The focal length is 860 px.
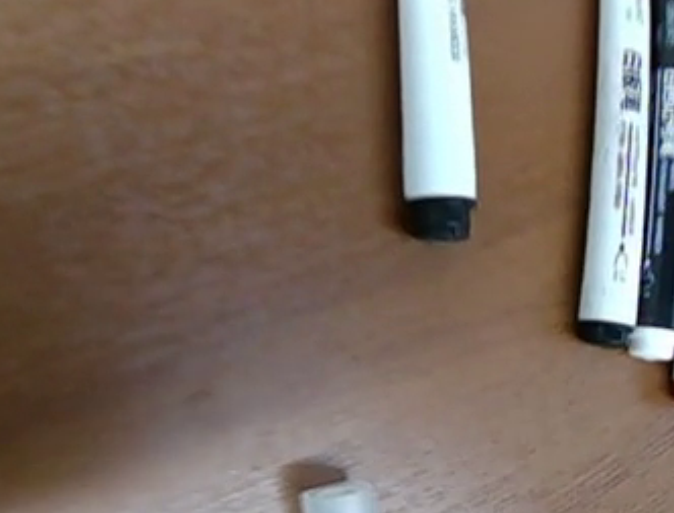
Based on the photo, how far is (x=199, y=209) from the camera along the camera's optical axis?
17.8 cm

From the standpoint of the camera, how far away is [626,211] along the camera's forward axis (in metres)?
0.212

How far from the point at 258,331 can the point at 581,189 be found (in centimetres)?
9.9

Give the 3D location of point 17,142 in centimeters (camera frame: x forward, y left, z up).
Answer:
(16.3, 6.4, 2.4)

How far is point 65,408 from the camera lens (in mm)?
162

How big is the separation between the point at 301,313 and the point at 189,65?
59 millimetres

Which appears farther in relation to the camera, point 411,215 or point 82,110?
point 411,215

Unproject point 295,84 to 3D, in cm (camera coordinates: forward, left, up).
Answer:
(19.0, 0.9, 3.9)

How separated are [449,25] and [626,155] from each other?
61 millimetres

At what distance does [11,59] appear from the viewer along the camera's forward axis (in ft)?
0.537

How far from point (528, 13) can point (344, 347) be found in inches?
4.16

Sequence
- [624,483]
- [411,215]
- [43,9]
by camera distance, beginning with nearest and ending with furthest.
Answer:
[43,9] → [411,215] → [624,483]

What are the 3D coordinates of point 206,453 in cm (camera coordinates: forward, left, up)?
(17.3, 2.7, -4.1)

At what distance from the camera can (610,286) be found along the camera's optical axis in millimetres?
209

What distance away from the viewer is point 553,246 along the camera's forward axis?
217 millimetres

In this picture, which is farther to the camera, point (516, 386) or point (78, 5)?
point (516, 386)

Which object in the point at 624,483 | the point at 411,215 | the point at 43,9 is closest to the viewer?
the point at 43,9

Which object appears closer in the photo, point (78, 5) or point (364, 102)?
point (78, 5)

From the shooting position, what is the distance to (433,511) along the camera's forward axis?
0.639 feet

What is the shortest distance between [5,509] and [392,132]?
120 millimetres

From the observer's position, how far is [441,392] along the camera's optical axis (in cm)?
19.9

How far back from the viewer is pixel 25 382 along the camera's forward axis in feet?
0.522
